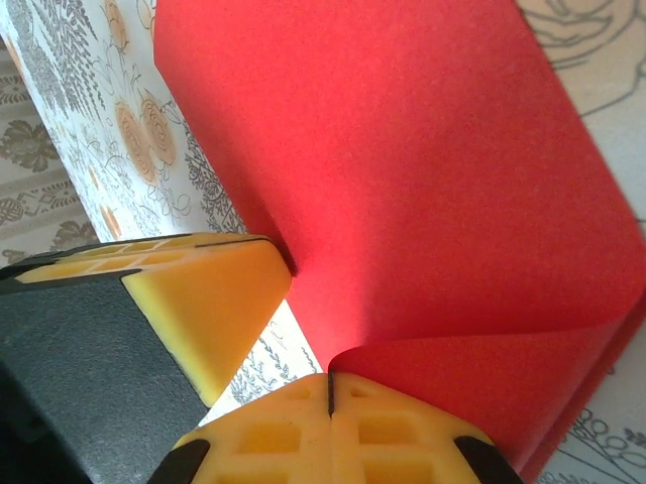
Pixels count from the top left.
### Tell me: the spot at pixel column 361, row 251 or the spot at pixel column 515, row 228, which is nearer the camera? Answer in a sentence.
That's the spot at pixel column 515, row 228.

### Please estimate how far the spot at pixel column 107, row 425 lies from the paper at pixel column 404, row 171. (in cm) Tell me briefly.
Approximately 8.4 centimeters.

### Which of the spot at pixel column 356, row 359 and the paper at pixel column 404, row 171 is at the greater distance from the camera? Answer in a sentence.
The spot at pixel column 356, row 359 is the farther one.

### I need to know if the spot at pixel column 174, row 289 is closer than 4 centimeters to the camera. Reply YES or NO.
NO

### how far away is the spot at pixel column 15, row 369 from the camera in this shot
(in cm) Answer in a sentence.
It's about 8.2 centimeters away.

